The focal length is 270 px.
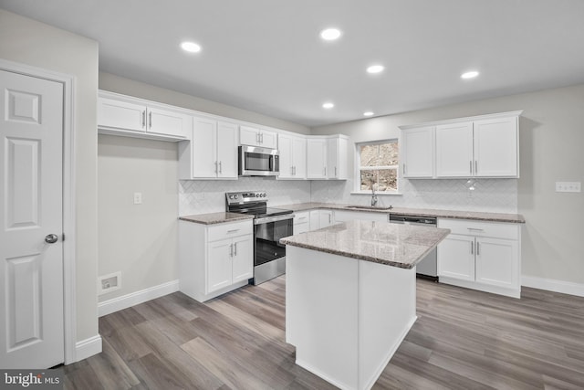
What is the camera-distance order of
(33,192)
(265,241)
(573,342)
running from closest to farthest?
(33,192)
(573,342)
(265,241)

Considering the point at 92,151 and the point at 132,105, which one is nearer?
the point at 92,151

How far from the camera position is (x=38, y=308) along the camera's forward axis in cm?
190

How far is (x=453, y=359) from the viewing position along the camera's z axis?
80.7 inches

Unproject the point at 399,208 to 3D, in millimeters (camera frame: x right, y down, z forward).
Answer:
(1718, 219, 4336)

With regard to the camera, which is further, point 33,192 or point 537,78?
point 537,78

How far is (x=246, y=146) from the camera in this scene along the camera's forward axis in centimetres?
372

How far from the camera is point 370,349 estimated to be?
69.3 inches

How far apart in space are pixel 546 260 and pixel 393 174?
7.29 feet

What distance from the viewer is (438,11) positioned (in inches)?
71.9

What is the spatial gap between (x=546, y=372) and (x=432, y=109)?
3390 mm

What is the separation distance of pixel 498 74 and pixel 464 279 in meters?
2.39

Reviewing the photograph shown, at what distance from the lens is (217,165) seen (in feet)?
11.3

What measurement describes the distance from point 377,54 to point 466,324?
8.65ft

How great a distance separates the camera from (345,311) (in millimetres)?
1710

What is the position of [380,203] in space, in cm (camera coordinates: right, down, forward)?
(153, 14, 470)

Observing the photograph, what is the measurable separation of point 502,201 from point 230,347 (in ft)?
12.4

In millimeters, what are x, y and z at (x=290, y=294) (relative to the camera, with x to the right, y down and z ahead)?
(-10, 735, 2000)

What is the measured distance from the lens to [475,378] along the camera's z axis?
6.06 feet

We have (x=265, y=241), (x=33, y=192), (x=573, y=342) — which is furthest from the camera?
(x=265, y=241)

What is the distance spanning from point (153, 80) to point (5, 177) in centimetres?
172

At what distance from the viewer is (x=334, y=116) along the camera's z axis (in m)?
4.66

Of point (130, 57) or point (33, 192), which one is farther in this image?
point (130, 57)
